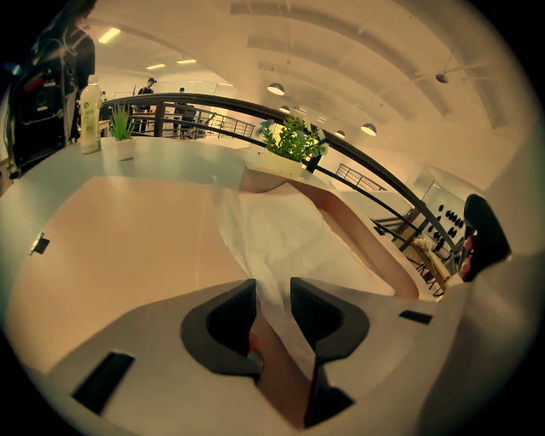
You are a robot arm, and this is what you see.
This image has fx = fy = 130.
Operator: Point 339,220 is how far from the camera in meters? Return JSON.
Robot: {"value_m": 0.238}
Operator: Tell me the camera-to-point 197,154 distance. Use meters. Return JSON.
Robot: {"value_m": 0.323}
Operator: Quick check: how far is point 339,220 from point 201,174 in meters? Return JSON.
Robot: {"value_m": 0.297}
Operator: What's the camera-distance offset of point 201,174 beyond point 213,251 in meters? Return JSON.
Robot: {"value_m": 0.121}
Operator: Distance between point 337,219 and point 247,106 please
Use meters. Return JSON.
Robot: {"value_m": 0.848}
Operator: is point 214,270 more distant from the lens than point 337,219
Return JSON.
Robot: {"value": false}
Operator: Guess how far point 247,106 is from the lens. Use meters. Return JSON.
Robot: {"value_m": 0.638}
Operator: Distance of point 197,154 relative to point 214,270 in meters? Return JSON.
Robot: {"value_m": 0.360}
